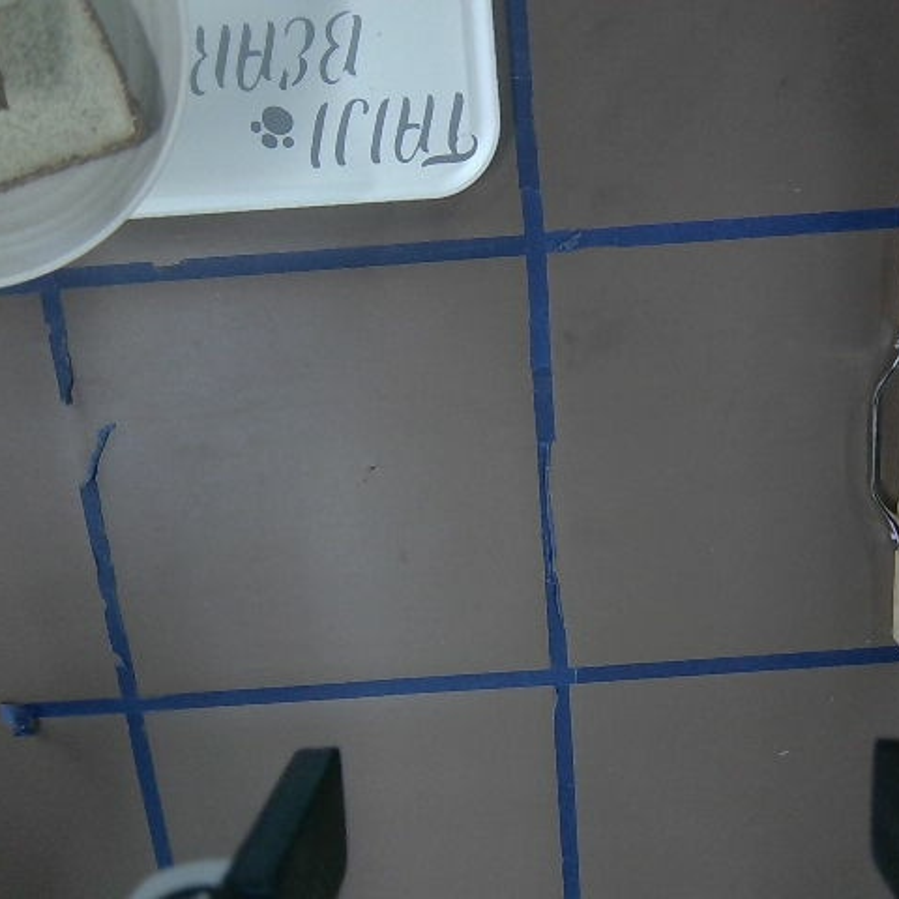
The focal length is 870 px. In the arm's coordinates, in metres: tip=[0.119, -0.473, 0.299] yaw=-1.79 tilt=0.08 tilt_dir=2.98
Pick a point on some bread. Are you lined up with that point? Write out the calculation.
Bread: at (73, 111)
Spot straight below the gripper: (558, 449)
Error right in the picture ≈ -0.180 m
Error up in the picture ≈ 0.155 m
Picture right, in the arm's axes = (cos(yaw), sin(yaw)) = (cos(-1.79), sin(-1.79)) = (-0.217, -0.976)
Picture up, in the arm's axes = (-sin(yaw), cos(yaw)) = (0.976, -0.217)
Move = error right × picture right + error up × picture up = -0.180 × (-0.217, -0.976) + 0.155 × (0.976, -0.217) = (0.190, 0.142) m
New position = tip + move = (0.119, -0.473) + (0.190, 0.142) = (0.309, -0.331) m
Length of the move = √(0.190² + 0.142²) = 0.237 m
Lined up (within 0.02 m)? 0.237 ≥ 0.02, so no
